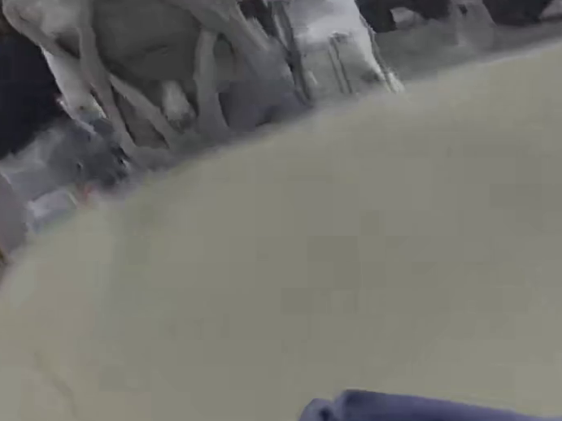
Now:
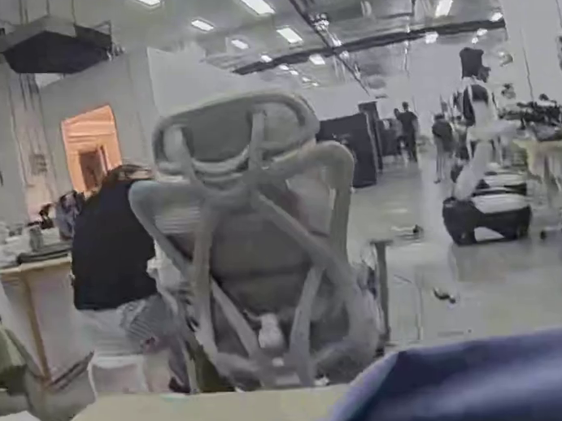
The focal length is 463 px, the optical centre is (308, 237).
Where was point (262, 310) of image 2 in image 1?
[160, 80]
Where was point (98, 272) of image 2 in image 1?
[7, 114]
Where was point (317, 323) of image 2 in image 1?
[227, 92]
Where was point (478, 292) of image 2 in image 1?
[404, 66]
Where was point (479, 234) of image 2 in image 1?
[397, 16]
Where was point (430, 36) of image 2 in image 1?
out of view
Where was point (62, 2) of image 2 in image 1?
out of view
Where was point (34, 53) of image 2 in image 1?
out of view
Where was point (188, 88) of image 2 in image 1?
out of view
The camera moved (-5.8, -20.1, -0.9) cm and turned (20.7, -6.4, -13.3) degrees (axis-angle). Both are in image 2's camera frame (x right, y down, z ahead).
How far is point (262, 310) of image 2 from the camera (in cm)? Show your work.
In image 1: (160, 80)
Lens distortion: too large to triangulate
Estimated depth ≈ 112.1 cm
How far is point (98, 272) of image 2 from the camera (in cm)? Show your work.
In image 1: (7, 114)
Lens distortion: too large to triangulate
Estimated depth ≈ 137.0 cm
